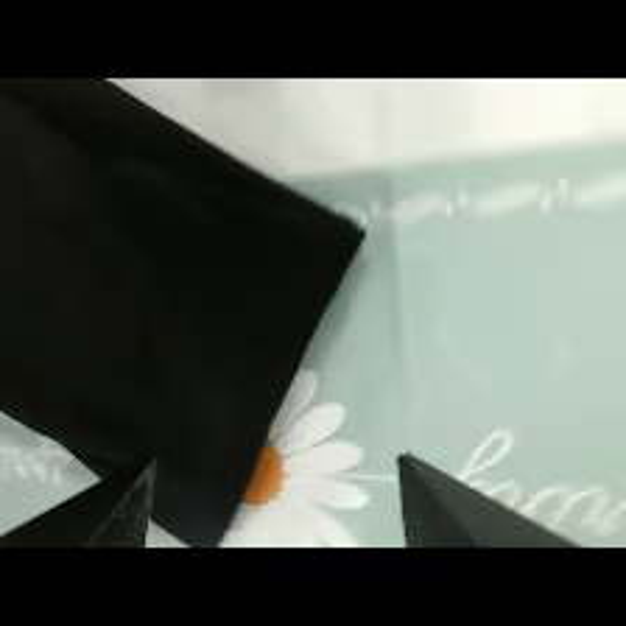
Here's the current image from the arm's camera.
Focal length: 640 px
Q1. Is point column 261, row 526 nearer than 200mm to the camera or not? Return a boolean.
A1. false

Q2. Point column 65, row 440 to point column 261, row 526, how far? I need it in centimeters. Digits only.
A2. 12.1

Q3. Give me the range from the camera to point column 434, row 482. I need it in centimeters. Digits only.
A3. 17.0

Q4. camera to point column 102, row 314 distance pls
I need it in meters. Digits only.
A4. 0.329

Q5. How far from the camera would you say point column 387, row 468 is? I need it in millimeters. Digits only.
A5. 287

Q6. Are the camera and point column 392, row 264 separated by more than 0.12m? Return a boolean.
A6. true

